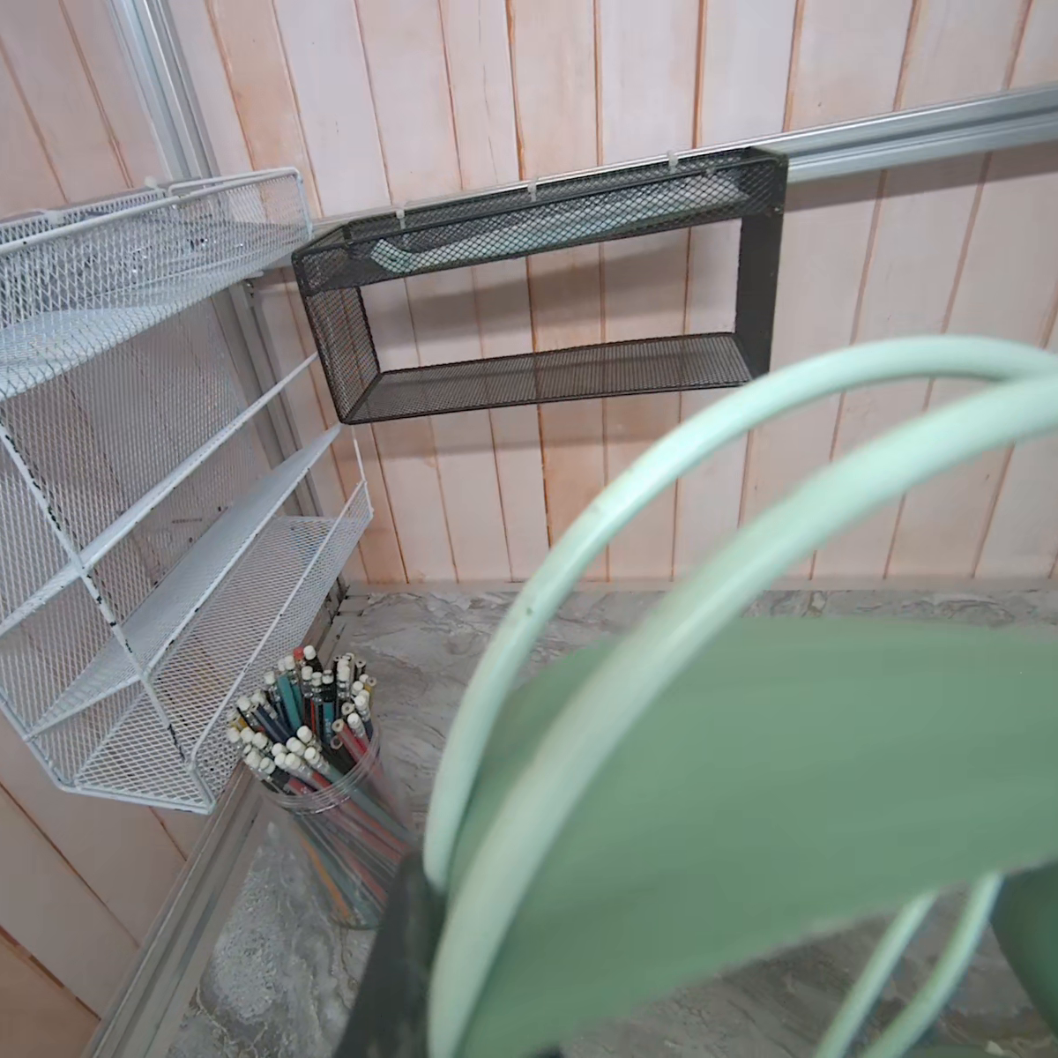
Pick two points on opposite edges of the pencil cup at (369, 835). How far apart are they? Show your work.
Physical size ≈ 7.0 cm
Opposite edges: (310, 864), (406, 817)
Size in the image = sqrt((406 - 310)^2 + (864 - 817)^2) = 107 px
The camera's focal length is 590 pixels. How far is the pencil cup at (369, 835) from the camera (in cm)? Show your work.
Depth = focal length * physical size / size in the image = 590 * 7.0 / 107 = 38.6 cm
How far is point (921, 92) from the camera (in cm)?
43.7
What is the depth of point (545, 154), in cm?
50.4
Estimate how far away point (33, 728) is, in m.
0.366
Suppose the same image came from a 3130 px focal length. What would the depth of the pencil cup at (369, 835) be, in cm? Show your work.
Depth = focal length * physical size / size in the image = 3130 * 7.0 / 107 = 204.8 cm
